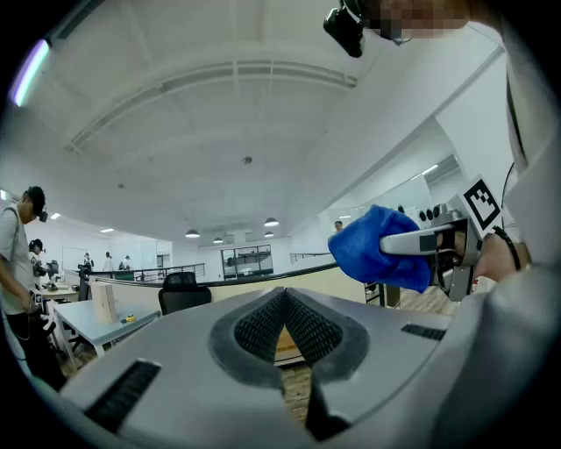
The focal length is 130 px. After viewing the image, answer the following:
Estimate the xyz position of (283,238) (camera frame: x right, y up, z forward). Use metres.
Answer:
(0.066, -0.858, 6.920)

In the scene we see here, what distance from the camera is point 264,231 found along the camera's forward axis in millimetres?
6834

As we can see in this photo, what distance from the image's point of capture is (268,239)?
23.196 feet

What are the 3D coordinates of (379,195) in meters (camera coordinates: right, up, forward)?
(3.050, 0.873, 3.586)

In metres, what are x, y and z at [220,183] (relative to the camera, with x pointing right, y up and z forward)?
(-1.838, 1.163, 3.638)

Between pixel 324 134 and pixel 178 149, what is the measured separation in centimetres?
327.2

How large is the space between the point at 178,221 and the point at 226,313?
6080 millimetres

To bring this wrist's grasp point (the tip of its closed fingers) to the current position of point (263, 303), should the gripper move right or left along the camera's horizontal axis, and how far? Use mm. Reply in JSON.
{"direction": "left", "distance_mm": 21}

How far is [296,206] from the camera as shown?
4964 mm

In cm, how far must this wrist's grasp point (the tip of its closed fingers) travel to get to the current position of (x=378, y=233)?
13.5

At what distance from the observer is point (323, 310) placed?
69 millimetres

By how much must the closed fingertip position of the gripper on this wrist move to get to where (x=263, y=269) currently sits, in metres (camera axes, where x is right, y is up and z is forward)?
(-0.997, -2.405, 6.541)

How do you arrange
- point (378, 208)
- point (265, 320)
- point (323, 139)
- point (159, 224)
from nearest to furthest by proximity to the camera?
1. point (265, 320)
2. point (378, 208)
3. point (323, 139)
4. point (159, 224)

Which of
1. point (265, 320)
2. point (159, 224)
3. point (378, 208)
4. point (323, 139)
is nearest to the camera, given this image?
point (265, 320)

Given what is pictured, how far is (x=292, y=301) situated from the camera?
96mm

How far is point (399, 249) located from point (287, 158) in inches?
139.53

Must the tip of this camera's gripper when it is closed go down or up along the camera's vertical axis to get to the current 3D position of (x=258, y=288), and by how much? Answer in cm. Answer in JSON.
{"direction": "down", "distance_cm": 56.6}

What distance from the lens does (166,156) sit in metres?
2.246

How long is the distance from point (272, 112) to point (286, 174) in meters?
1.921

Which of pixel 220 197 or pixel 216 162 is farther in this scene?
pixel 220 197

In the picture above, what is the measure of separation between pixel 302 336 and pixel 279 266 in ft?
22.554

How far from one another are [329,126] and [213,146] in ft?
8.315

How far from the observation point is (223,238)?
21.359ft

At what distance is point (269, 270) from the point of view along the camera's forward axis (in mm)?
6680

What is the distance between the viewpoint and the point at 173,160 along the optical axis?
8.022 ft

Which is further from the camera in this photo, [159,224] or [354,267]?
[159,224]
